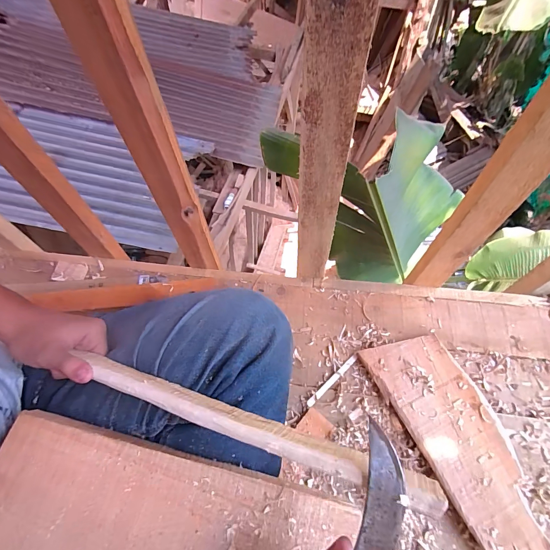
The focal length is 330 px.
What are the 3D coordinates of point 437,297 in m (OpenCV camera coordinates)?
(0.277, 0.038, 0.556)

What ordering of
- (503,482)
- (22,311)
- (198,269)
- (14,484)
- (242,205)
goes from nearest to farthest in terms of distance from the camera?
1. (14,484)
2. (22,311)
3. (503,482)
4. (198,269)
5. (242,205)

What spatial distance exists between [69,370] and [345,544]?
0.268 m

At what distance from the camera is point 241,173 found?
202.9 centimetres

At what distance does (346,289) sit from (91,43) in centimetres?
46.8

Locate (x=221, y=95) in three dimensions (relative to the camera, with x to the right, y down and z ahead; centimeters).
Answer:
(-37.8, -127.4, 232.1)

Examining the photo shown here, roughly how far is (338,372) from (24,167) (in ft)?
1.768

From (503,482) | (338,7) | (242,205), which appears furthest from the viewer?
(242,205)

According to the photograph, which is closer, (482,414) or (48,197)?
(482,414)

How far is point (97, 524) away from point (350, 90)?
42.1cm

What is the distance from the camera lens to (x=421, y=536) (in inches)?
16.20

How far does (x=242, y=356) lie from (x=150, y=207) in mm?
1625

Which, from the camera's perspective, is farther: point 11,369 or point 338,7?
point 11,369

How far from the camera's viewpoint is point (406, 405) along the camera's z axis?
468mm

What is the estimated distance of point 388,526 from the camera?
0.205 meters

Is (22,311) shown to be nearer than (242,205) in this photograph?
Yes

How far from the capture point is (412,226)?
105.4 cm

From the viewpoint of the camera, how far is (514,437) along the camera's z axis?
45.6cm

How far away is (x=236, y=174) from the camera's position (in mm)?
2006

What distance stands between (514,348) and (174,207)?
559 mm

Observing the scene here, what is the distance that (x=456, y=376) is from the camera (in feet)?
1.568

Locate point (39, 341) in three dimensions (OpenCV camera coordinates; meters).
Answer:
(-0.237, 0.067, 0.328)

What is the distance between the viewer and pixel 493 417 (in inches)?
17.62
